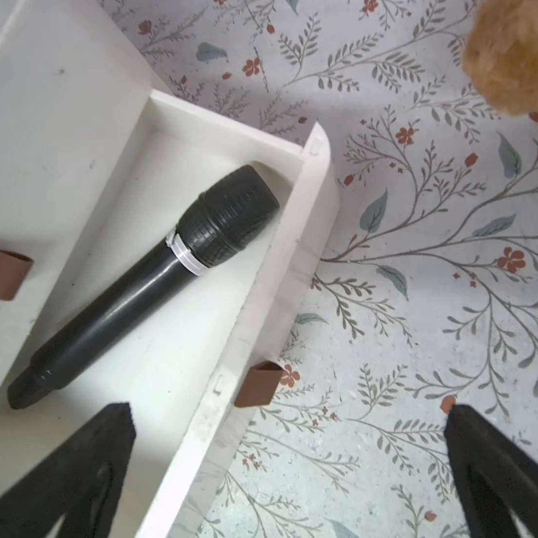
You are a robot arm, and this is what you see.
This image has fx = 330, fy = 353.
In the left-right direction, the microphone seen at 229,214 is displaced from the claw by 1.6 inches left.
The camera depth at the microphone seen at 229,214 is 8.2 inches.
